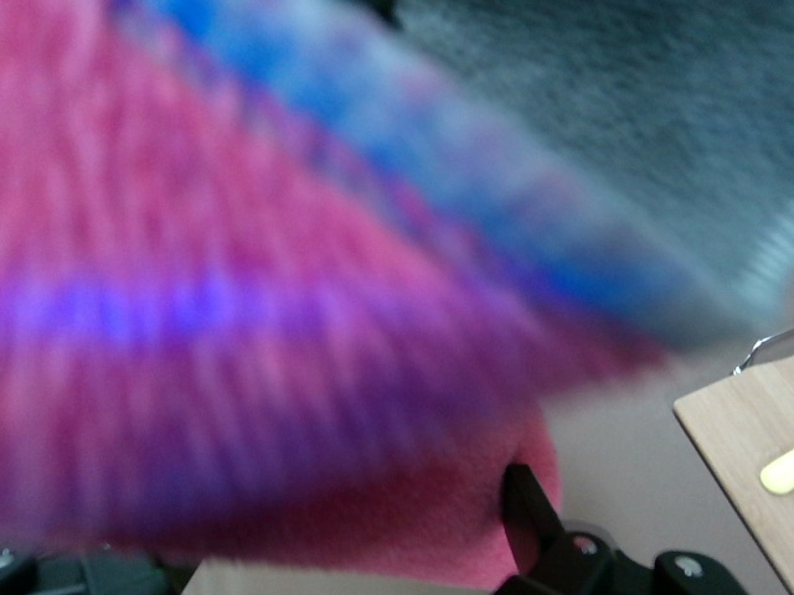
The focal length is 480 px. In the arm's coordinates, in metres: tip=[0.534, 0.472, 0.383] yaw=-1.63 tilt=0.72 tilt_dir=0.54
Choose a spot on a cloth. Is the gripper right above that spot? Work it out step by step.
Cloth: pixel (304, 275)
Spot straight below the gripper: (368, 474)
Error right in the picture ≈ 0.015 m, ignoring height (the point only appears left of the landing spot because of the viewpoint)
Error up in the picture ≈ 0.043 m
Picture right, in the arm's axes = (cos(yaw), sin(yaw)) = (cos(-1.63), sin(-1.63)) = (-0.059, -0.998)
Picture up, in the arm's axes = (-sin(yaw), cos(yaw)) = (0.998, -0.059)
Move = error right · picture right + error up · picture up = 0.015 · (-0.059, -0.998) + 0.043 · (0.998, -0.059) = (0.042, -0.018) m
Goal = tip + move = (0.534, 0.472) + (0.042, -0.018) = (0.576, 0.454) m
Distance to move = √(0.042² + (-0.018)²) = 0.046 m
Lined up (within 0.02 m)? 0.046 ≥ 0.02, so no
